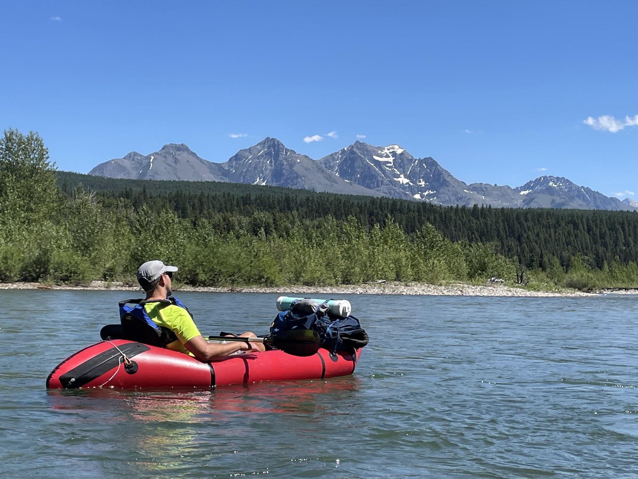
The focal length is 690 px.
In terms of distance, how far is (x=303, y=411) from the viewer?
8711mm

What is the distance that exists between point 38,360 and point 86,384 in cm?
377

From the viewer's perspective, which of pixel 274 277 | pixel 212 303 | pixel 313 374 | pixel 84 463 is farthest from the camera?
pixel 274 277

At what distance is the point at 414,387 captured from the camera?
1069 centimetres

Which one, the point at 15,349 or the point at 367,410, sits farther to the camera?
the point at 15,349

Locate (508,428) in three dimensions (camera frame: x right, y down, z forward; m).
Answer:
(2.20, 2.19, 8.00)

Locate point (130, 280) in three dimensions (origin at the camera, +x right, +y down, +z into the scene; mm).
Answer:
(-13940, 3010, 50969)

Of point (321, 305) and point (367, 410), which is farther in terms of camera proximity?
point (321, 305)

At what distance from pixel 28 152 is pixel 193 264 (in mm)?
22457

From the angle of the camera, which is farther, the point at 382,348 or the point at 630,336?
the point at 630,336

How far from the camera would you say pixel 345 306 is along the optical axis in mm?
11531

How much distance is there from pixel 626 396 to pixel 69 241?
46.7 meters

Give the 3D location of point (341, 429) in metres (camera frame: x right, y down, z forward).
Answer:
(0.26, 2.15, 7.78)

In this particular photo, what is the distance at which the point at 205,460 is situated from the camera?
6332 millimetres

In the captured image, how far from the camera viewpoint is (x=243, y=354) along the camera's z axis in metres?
10.4

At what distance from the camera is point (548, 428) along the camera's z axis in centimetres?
810

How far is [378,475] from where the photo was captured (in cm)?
600

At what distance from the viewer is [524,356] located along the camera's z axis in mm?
14875

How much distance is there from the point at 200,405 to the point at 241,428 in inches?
52.3

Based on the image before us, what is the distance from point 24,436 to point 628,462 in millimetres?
5996

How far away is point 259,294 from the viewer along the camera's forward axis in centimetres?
4738

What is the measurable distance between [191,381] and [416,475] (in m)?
4.38

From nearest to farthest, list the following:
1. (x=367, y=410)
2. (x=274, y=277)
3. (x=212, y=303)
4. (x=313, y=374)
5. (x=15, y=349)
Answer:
(x=367, y=410) → (x=313, y=374) → (x=15, y=349) → (x=212, y=303) → (x=274, y=277)
